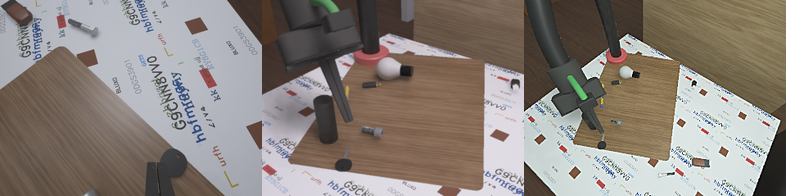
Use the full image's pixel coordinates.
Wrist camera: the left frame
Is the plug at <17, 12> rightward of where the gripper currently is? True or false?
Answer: false
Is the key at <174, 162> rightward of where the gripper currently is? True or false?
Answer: true
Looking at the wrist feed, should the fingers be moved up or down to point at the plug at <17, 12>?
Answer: up
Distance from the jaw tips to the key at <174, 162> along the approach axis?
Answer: approx. 6.1 centimeters
